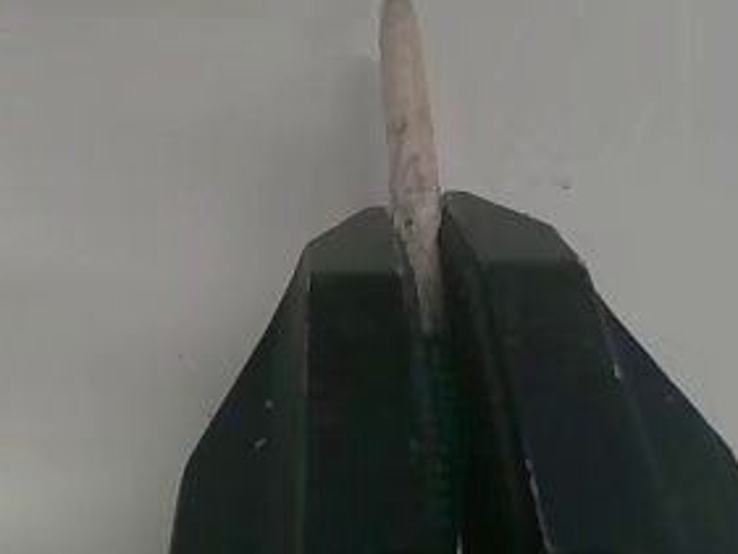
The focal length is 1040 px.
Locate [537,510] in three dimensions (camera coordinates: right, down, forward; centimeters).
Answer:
(1.0, 1.3, 6.2)

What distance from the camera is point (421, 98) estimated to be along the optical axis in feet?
0.354

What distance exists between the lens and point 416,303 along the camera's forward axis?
77 mm

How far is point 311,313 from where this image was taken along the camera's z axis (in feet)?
0.242

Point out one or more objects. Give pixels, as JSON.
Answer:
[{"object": "lace", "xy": [403, 148]}]

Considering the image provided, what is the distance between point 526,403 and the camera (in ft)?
0.220

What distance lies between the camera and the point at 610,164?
0.125 metres

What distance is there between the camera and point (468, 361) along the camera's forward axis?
0.245 feet

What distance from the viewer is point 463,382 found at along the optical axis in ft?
0.250

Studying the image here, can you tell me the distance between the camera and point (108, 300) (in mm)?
113
